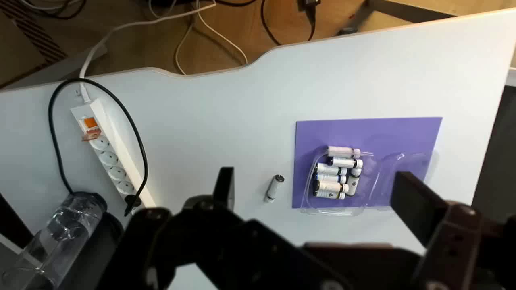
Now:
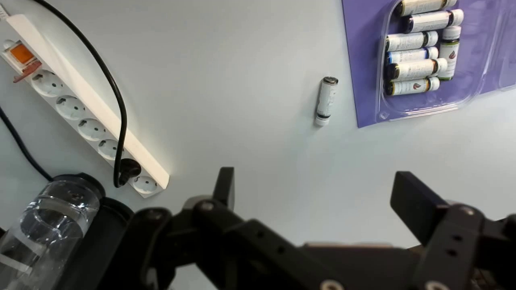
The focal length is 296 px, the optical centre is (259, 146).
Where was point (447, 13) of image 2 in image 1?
[353, 161]
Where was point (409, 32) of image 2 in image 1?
[330, 165]
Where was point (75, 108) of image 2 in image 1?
[110, 157]
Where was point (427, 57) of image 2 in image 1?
[339, 181]
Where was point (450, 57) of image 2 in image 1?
[353, 184]
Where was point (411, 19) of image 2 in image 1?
[332, 159]
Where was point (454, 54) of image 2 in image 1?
[355, 183]
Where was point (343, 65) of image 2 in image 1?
[289, 171]
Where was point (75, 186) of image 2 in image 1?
[89, 202]
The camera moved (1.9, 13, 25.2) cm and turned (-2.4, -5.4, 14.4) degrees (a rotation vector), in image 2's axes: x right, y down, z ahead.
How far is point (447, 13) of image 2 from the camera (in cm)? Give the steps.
Match in image 1: (353, 161)
Lens distortion: small
Corrected for the turn = (353, 161) rotated by (2.4, 5.4, -14.4) degrees = (384, 121)
Parallax in y = 121 - 13 = 108 px
Pixels from centre = 121 - 146 = -25 px
Depth = (focal length · move down - pixels from centre · move ahead) / parallax = (296 · 13 - (-25) · 25.2) / 108 = (3848 - (-630)) / 108 = 4478 / 108 = 41.5 cm
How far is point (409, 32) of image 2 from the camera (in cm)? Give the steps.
Match in image 1: (330, 165)
Lens distortion: small
Corrected for the turn = (330, 165) rotated by (2.4, 5.4, -14.4) degrees = (361, 131)
Parallax in y = 131 - 32 = 99 px
Pixels from centre = 131 - 146 = -15 px
Depth = (focal length · move down - pixels from centre · move ahead) / parallax = (296 · 13 - (-15) · 25.2) / 99 = (3848 - (-378)) / 99 = 4226 / 99 = 42.7 cm
